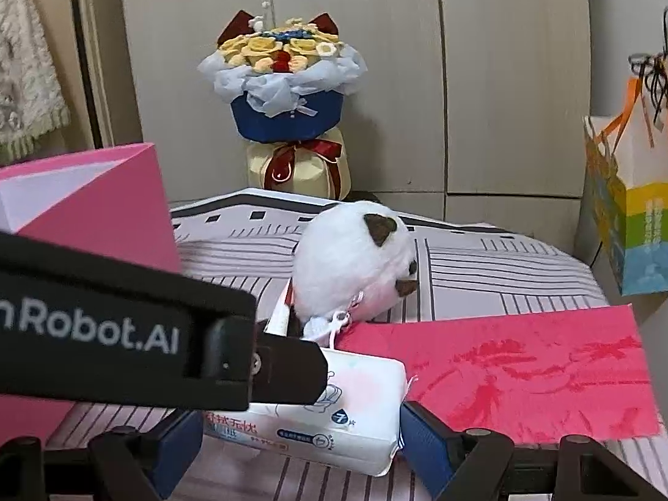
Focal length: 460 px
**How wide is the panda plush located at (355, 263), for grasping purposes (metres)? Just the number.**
0.077

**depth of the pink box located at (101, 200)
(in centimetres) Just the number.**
26.6

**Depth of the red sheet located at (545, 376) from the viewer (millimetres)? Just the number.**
188

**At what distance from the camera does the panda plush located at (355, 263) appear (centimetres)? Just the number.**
25.4

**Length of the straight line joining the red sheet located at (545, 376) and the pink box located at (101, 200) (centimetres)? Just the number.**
27.2

